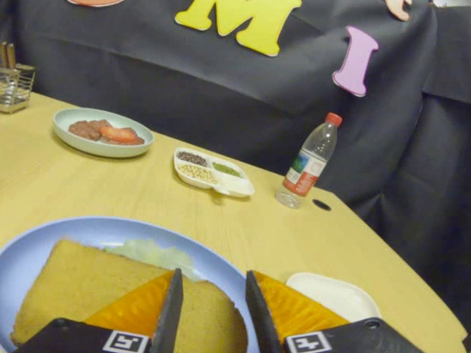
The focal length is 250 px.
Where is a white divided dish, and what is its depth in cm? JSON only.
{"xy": [197, 174], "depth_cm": 44.2}
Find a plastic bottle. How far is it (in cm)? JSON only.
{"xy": [322, 140], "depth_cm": 46.3}
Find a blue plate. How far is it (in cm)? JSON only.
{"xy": [98, 232], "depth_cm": 20.2}
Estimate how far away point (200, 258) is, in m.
0.213
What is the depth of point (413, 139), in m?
0.836
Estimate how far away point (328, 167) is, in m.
0.899
